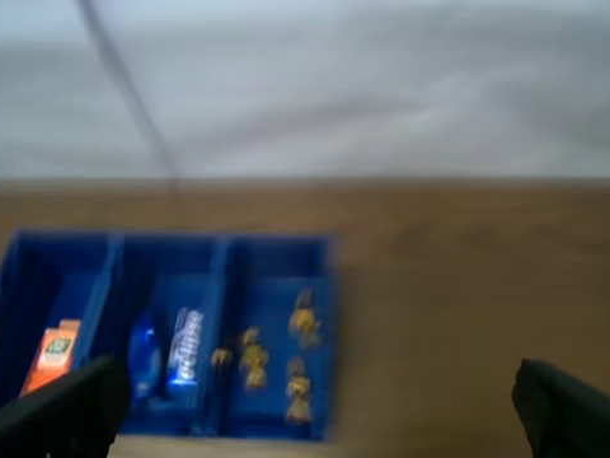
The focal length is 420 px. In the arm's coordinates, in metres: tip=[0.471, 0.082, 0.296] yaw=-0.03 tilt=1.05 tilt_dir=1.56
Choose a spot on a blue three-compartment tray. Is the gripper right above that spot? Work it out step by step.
Blue three-compartment tray: pixel (106, 279)
Spot straight below the gripper: (334, 452)
Offset right in the picture ~ -0.200 m
Offset up in the picture ~ 0.124 m
Picture right, in the arm's axes = (cos(yaw), sin(yaw)) = (cos(-0.03), sin(-0.03)) = (1.000, -0.030)
Picture up, in the arm's axes = (-sin(yaw), cos(yaw)) = (0.030, 1.000)
Move = offset right * picture right + offset up * picture up = -0.200 * (1.000, -0.030) + 0.124 * (0.030, 1.000) = (-0.196, 0.130) m
Target = tip + move = (0.471, 0.082) + (-0.196, 0.130) = (0.275, 0.212) m
Length of the move = sqrt((-0.196)**2 + 0.130**2) = 0.235 m
Lined up (within 0.02 m)? 0.235 >= 0.02, so no
